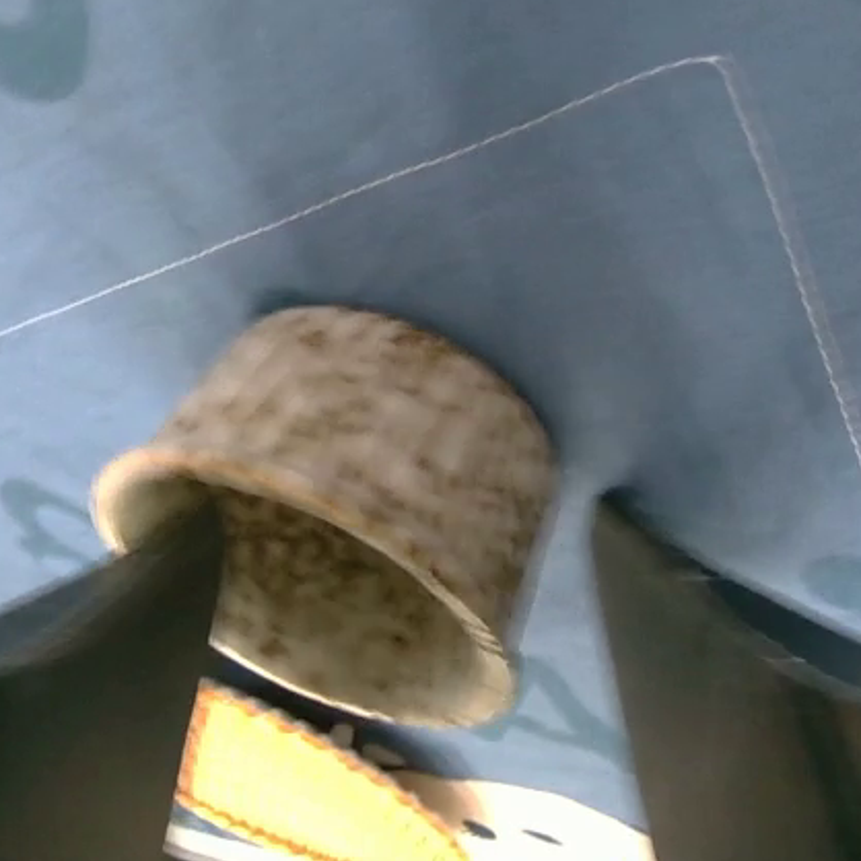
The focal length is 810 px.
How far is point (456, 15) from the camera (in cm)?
9.1
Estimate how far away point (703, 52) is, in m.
0.084
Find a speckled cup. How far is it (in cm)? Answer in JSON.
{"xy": [336, 499], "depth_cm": 10.3}
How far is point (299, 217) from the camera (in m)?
0.120
